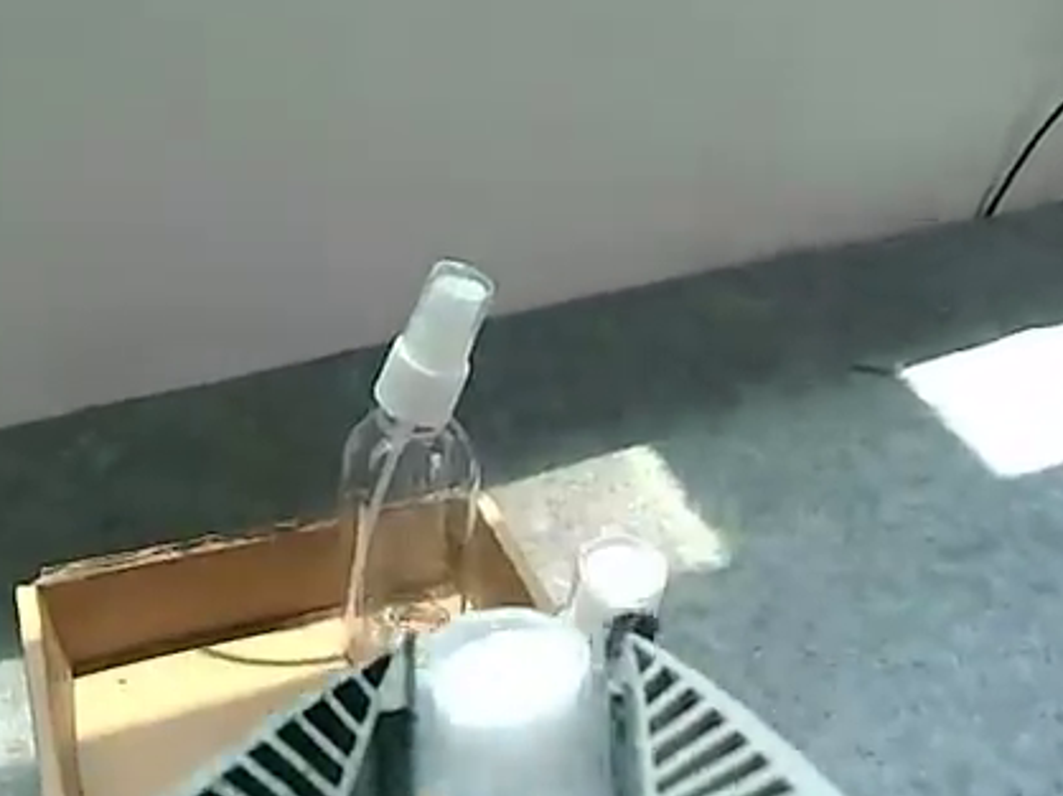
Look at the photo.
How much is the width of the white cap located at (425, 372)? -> Maybe 18 mm.
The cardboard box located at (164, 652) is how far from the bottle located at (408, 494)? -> Looks like 108 mm.
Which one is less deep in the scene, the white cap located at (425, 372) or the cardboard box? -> Should be the white cap.
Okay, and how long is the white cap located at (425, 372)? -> I'd put the white cap located at (425, 372) at 44 mm.
